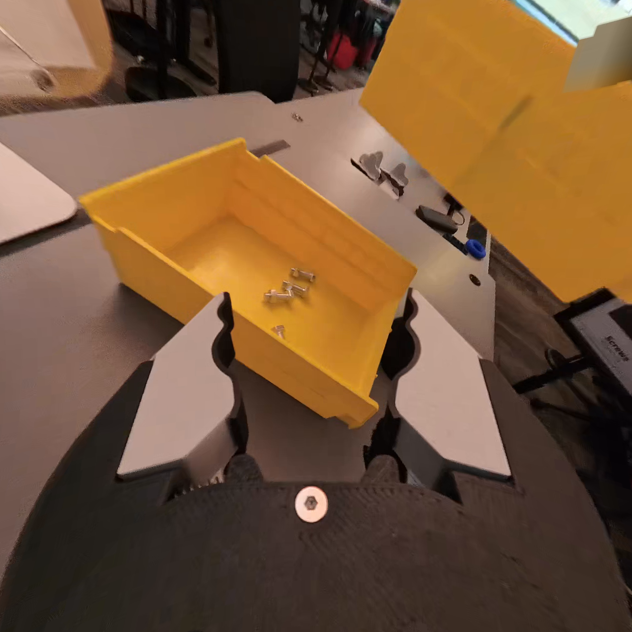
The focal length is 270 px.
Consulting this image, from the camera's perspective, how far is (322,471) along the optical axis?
0.28 m

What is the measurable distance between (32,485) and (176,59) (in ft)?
9.06

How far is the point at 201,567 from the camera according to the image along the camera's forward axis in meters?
0.04

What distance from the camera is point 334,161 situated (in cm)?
65.2

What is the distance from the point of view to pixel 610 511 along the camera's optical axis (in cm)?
137.6

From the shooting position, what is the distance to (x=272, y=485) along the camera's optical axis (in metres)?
0.05

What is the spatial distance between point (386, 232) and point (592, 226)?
1.369ft

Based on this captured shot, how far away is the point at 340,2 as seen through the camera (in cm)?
279.9

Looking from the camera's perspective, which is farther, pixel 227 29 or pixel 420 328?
pixel 227 29

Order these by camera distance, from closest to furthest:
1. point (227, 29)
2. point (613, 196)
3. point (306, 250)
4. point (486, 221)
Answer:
point (613, 196) < point (486, 221) < point (306, 250) < point (227, 29)

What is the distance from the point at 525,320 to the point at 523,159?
99.61 inches

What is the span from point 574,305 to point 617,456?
1.68 m

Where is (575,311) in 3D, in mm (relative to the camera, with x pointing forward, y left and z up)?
(663, -638, 12)

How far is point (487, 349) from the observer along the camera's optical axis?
0.51 metres

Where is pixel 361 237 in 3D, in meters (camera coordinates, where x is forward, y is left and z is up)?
(0.358, -0.061, 0.103)

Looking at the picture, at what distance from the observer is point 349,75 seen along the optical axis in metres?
3.68

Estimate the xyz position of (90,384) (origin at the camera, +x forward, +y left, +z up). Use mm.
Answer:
(233, 190, -58)

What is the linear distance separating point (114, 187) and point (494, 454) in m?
0.29

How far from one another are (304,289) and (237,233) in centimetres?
12.9

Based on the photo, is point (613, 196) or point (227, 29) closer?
point (613, 196)

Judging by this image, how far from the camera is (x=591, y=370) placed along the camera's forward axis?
2.16 metres

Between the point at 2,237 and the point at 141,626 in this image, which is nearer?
the point at 141,626

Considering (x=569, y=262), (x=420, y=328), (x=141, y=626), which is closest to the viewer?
(x=141, y=626)
